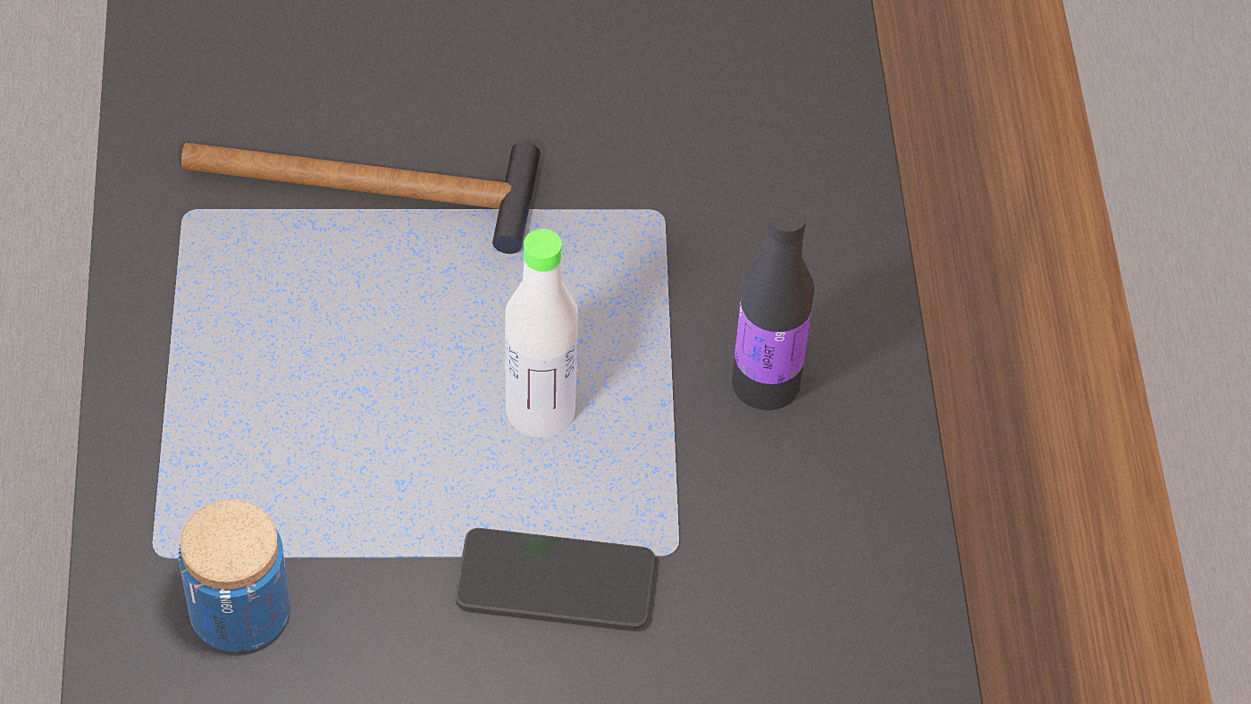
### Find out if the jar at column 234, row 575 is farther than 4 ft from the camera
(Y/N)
Y.

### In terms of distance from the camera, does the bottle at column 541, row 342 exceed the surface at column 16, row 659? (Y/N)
N.

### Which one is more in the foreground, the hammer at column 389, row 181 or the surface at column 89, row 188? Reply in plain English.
That's the hammer at column 389, row 181.

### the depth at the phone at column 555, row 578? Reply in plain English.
Its depth is about 7.3 ft.

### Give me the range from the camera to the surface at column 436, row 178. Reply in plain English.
Roughly 8.0 ft from the viewpoint.

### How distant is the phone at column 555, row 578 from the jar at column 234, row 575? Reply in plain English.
I'd say 0.9 ft.

